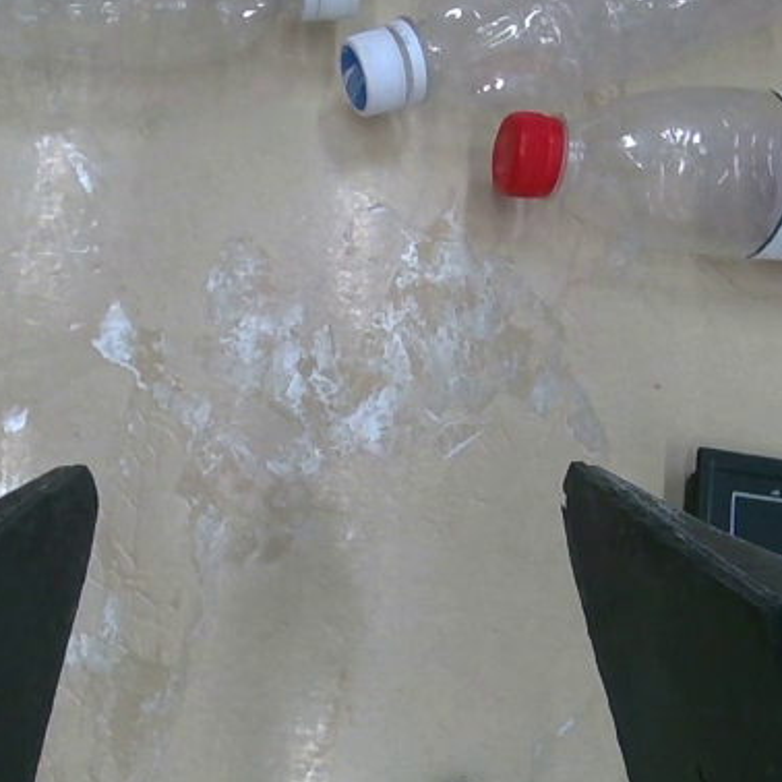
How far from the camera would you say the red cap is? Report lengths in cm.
29.8
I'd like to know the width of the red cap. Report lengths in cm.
2.8
